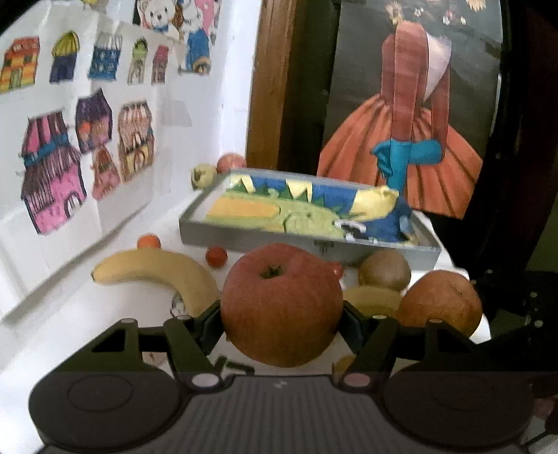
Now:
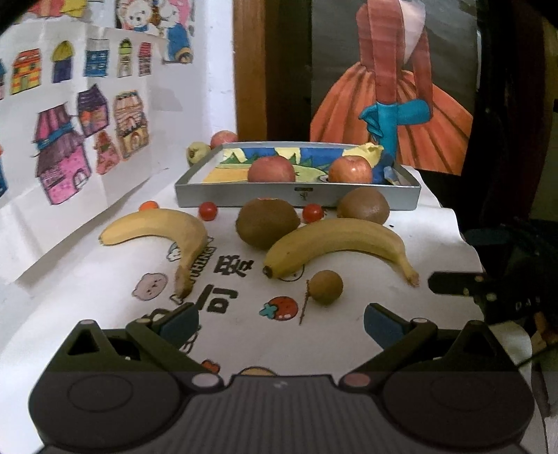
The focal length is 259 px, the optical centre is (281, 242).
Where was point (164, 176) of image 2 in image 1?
[166, 200]
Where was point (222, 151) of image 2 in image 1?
[229, 177]
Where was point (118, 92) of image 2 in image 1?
[126, 100]
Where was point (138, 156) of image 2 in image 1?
[140, 178]
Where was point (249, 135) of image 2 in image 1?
[259, 160]
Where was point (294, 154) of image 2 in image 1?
[305, 190]
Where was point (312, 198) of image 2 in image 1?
[331, 254]
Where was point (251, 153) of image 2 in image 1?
[260, 183]
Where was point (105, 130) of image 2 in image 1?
[106, 146]
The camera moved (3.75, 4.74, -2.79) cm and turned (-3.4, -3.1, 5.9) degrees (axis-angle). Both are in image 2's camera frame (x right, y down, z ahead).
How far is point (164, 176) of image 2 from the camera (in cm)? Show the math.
In image 1: (166, 200)
Lens distortion: too large to triangulate
Estimated depth: about 44.1 cm
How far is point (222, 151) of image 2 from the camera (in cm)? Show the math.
In image 1: (229, 177)
Lens distortion: too large to triangulate
Estimated depth: about 54.5 cm
